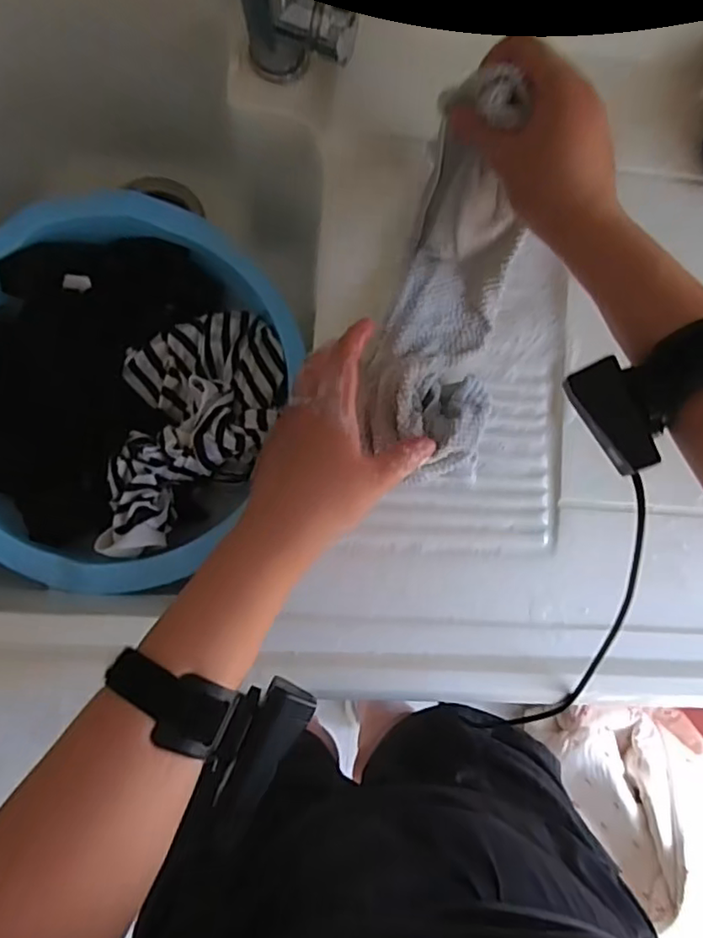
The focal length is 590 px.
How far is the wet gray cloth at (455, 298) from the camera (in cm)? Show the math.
Edges: (497, 64), (416, 479)
Actual size ≈ 31.1 cm
Size in the image = √((497 - 416)² + (479 - 64)²) = 423 px
Depth = focal length × actual size / size in the image = 590 × 31.1 / 423 = 43.4 cm
